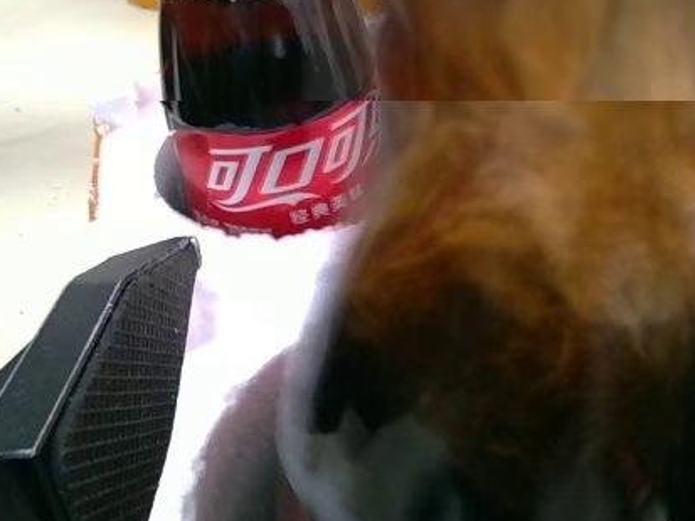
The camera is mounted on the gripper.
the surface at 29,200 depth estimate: 30.4 centimetres
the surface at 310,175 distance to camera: 14.5 centimetres
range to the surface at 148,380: 7.9 centimetres
